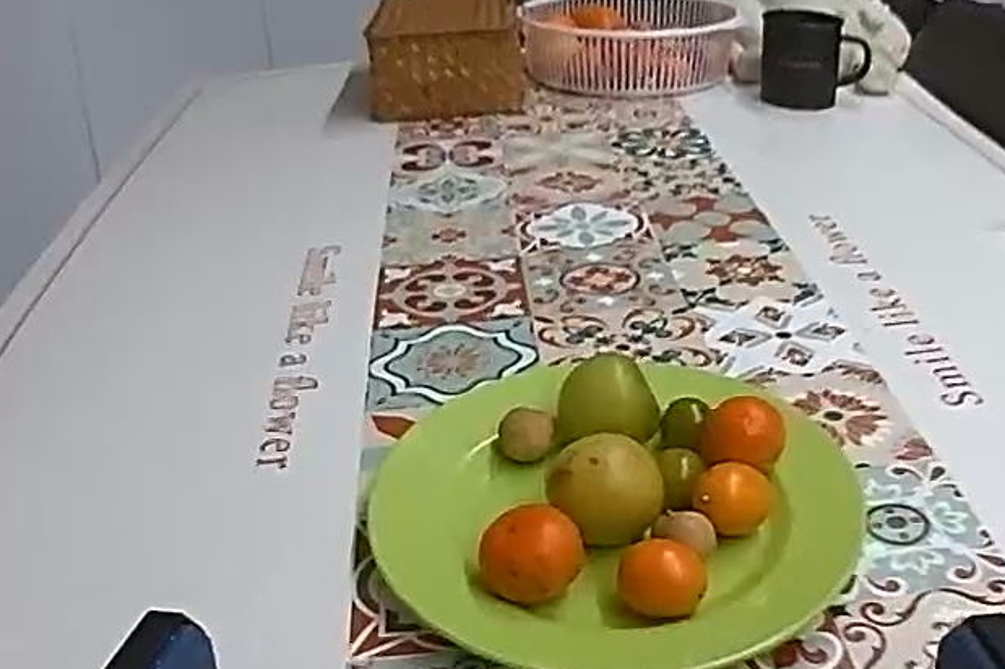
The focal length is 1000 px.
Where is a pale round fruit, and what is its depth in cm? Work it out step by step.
Position in the image: (608, 487)
Endpoints: (570, 444), (648, 529)
Size in the image = √((648 − 570)² + (529 − 444)²) = 115 px
Real size ≈ 4.8 cm
Depth = focal length × real size / size in the image = 1000 × 4.8 / 115 = 41.7 cm
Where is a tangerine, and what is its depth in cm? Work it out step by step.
Position in the image: (533, 554)
Endpoints: (498, 598), (559, 512)
Size in the image = √((559 − 498)² + (598 − 512)²) = 105 px
Real size ≈ 4.2 cm
Depth = focal length × real size / size in the image = 1000 × 4.2 / 105 = 40.0 cm
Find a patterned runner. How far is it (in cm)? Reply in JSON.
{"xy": [586, 241], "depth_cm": 72.4}
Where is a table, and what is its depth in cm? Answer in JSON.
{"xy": [133, 421], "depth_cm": 53.2}
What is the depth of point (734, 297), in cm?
64.4
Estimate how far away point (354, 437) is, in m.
0.517
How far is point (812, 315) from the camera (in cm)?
62.3
